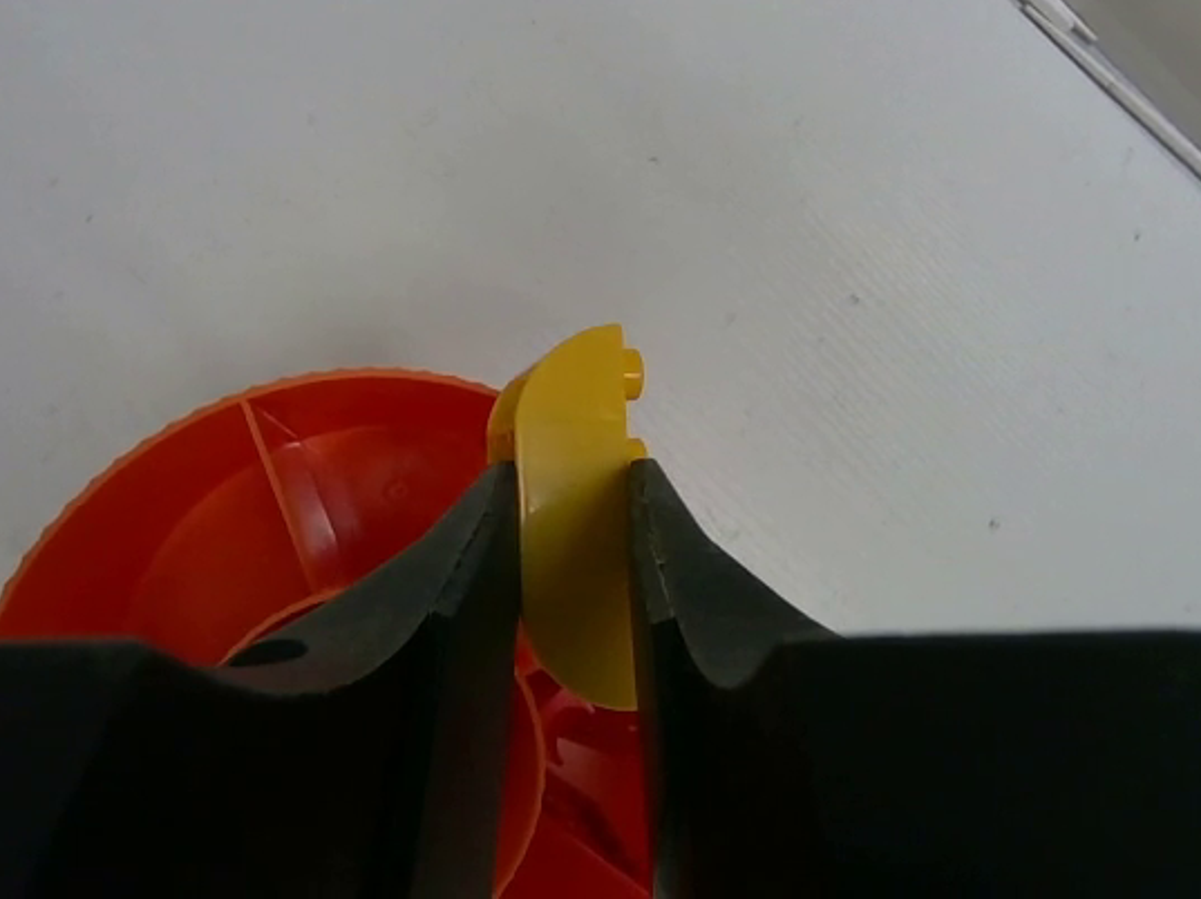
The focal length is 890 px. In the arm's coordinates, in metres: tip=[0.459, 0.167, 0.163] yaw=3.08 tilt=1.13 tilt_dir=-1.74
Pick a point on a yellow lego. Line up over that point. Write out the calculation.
Yellow lego: at (560, 412)
Where the gripper would land: (577, 482)
Gap right in the picture ≈ -0.005 m
Gap up in the picture ≈ 0.010 m
Picture right, in the arm's axes = (cos(yaw), sin(yaw)) = (cos(3.08), sin(3.08)) = (-0.998, 0.062)
Picture up, in the arm's axes = (-sin(yaw), cos(yaw)) = (-0.062, -0.998)
Move = gap right × picture right + gap up × picture up = -0.005 × (-0.998, 0.062) + 0.010 × (-0.062, -0.998) = (0.004, -0.010) m
Target = tip + move = (0.459, 0.167) + (0.004, -0.010) = (0.463, 0.157) m
Distance to move = √(0.004² + (-0.010)²) = 0.011 m
Already lined up (within 0.02 m)? 0.011 < 0.02, so yes
